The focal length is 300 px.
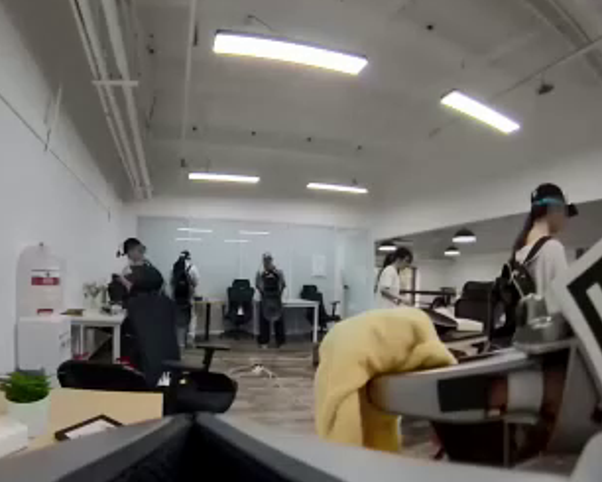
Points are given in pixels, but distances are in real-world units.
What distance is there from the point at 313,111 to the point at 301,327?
3.632 m

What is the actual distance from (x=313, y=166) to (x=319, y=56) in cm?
391.8

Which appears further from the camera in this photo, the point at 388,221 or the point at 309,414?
the point at 388,221

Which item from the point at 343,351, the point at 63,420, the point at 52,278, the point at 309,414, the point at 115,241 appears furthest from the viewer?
the point at 115,241

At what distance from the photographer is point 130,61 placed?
199.8 cm

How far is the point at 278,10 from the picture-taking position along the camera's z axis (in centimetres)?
255.2

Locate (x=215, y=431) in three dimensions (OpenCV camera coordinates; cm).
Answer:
(-2.5, 6.6, 8.7)

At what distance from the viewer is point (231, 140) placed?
5.221 m

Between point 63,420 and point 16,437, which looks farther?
point 63,420

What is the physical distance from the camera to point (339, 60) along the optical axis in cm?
231.7

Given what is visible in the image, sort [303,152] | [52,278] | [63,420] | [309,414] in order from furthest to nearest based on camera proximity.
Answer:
[303,152], [309,414], [52,278], [63,420]

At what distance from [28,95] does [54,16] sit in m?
0.893

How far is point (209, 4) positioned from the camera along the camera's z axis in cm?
232.6

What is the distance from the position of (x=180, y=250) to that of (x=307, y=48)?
3.950 metres

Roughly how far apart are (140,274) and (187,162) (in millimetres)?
4101

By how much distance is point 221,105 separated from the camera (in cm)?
424.9

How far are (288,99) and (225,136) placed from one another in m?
1.512

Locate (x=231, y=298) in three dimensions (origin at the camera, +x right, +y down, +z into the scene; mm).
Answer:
(-1200, 1015, 5132)

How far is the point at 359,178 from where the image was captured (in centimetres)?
648.1

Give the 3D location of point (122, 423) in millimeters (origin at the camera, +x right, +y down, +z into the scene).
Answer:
(-406, 459, 551)

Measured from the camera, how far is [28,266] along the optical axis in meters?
1.309

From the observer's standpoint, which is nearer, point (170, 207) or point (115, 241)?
point (115, 241)

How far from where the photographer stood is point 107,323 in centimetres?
205.8
